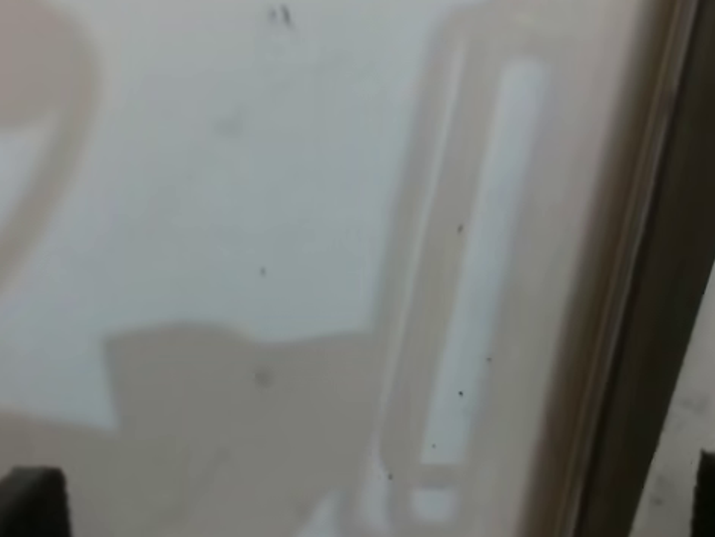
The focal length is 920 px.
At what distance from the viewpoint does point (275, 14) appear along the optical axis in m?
0.152

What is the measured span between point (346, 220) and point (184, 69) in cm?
4.1

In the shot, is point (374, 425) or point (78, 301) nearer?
point (78, 301)

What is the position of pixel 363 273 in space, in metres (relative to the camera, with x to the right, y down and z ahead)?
(0.001, 0.001, 0.172)

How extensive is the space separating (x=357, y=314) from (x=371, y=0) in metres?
0.057

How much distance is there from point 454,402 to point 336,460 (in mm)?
29

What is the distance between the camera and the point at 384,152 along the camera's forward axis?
16.9cm

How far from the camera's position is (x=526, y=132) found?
0.615 feet

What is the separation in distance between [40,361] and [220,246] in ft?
0.111

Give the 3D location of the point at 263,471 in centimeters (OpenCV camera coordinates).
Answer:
(-1.7, 3.7, 16.9)

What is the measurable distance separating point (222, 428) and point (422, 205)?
0.056m

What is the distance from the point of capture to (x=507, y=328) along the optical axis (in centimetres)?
19.6

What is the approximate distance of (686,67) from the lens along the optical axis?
19.7 cm

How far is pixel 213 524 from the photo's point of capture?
16.5 cm

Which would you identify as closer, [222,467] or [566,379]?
[222,467]

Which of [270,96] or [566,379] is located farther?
[566,379]

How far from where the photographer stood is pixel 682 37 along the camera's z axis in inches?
7.89

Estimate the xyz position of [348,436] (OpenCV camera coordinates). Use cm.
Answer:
(-0.2, 3.2, 17.8)

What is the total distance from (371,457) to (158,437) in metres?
0.045

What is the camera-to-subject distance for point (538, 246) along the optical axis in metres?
0.196

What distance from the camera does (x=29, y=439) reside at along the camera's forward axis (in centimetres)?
14.3
